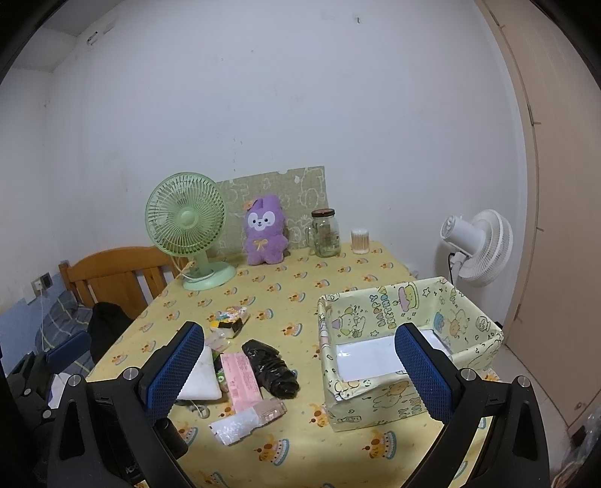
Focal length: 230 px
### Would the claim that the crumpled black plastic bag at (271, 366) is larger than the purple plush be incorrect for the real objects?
yes

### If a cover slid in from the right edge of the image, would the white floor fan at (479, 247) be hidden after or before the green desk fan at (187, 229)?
before

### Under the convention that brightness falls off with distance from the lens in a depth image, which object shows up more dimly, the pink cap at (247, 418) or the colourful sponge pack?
the colourful sponge pack

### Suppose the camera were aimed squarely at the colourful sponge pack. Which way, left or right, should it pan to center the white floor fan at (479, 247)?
right

